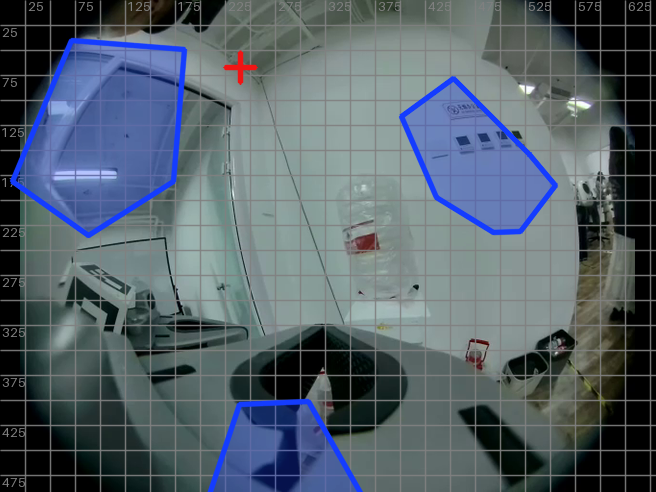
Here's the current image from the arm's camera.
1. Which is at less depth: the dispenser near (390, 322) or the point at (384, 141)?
the dispenser near (390, 322)
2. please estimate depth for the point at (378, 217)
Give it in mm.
446 millimetres
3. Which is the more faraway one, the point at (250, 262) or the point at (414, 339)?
the point at (250, 262)
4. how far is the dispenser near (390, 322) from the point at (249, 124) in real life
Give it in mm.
1414 millimetres
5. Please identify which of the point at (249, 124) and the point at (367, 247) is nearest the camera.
the point at (367, 247)
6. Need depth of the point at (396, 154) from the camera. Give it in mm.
591 millimetres
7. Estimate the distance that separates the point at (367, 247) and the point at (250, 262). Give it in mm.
585 millimetres
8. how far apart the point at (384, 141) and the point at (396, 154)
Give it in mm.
91 millimetres
